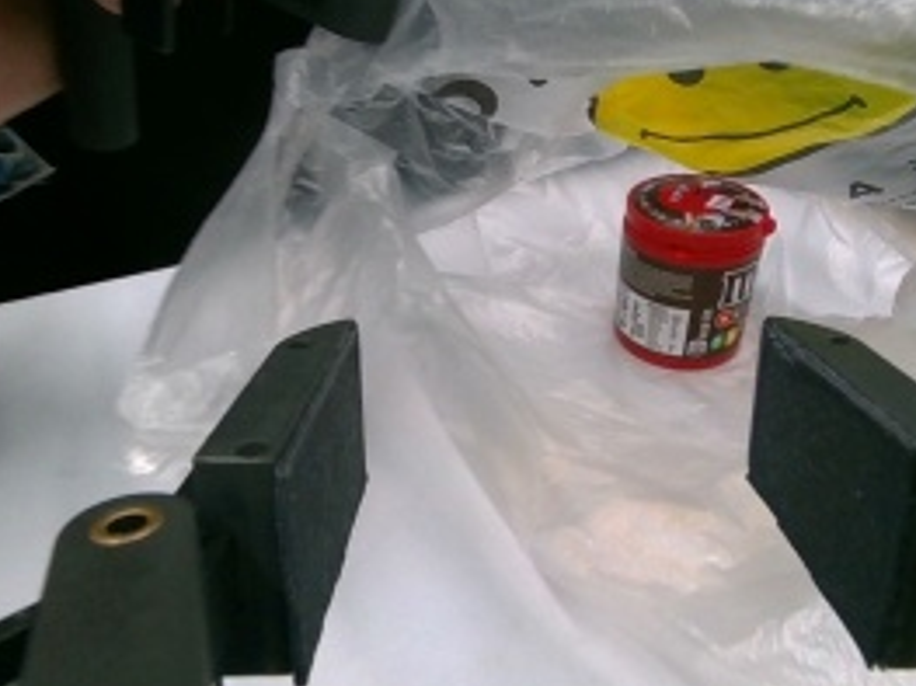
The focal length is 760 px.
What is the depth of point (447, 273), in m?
0.43
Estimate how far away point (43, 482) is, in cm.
30.8
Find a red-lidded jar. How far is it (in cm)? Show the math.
Pixel: (694, 273)
Opposite edges: (622, 265), (754, 276)
Size in pixels = √((754 - 622)² + (276 - 265)²) = 132 px
Actual size ≈ 6.0 cm
Depth = focal length × actual size / size in pixels = 760 × 6.0 / 132 = 34.5 cm
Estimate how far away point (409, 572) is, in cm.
27.2
